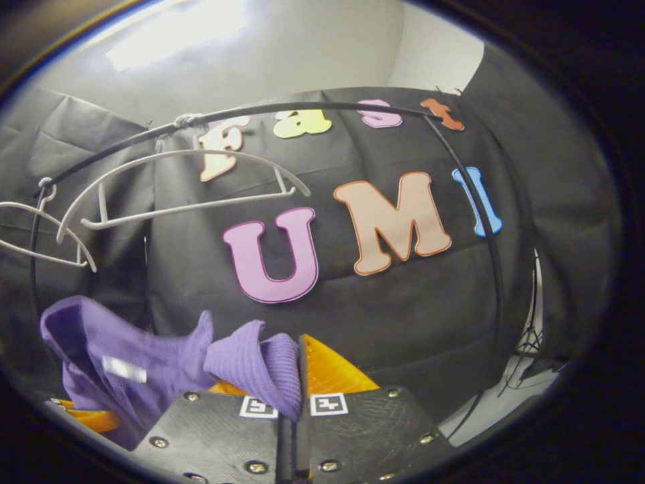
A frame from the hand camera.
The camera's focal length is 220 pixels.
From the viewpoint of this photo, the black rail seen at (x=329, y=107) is 11.8 in away.
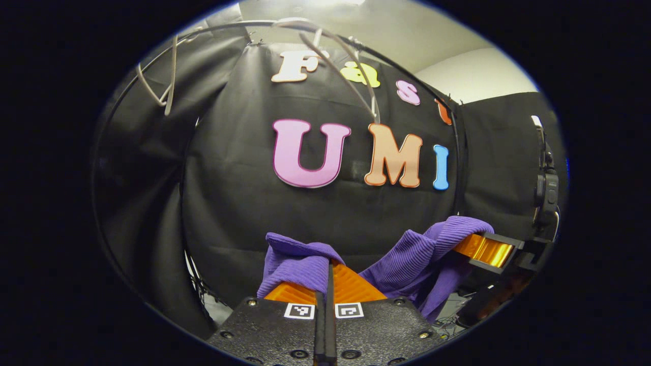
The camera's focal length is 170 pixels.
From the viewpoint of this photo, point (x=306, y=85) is 22.5 in away.
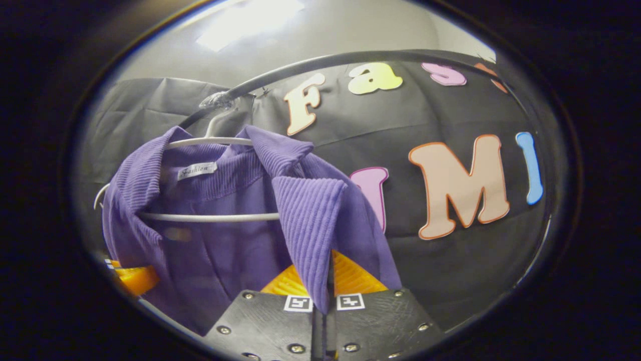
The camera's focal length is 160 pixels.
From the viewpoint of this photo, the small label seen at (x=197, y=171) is 5.5 in away.
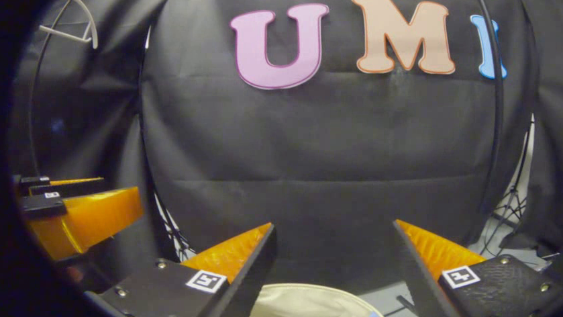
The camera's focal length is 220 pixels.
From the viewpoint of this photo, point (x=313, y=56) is 20.9 in away.
